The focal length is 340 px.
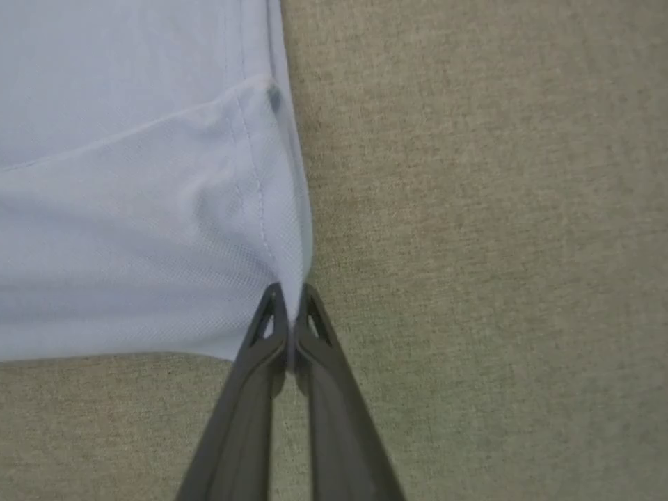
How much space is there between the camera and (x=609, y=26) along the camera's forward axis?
15.0cm

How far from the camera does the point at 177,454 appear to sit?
0.13m

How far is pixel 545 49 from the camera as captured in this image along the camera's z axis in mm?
146

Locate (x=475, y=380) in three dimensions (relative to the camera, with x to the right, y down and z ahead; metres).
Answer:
(0.052, 0.048, 0.134)

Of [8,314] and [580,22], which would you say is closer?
[8,314]

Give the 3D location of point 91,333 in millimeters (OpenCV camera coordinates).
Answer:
(-97, 34, 126)

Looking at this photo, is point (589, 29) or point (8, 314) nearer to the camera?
point (8, 314)

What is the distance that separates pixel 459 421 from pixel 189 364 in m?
0.10

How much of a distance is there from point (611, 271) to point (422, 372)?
0.08 meters

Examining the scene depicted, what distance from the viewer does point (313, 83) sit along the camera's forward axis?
13.9 cm

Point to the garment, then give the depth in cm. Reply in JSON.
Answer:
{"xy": [55, 208], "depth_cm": 12.3}

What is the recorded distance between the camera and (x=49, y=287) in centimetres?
12.2

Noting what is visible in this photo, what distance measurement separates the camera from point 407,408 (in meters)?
0.13

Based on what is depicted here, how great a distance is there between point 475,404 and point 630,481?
6.4 cm

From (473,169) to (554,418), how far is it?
97 mm

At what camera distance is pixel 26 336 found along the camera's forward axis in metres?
0.12

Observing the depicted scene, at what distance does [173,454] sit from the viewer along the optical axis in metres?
0.13
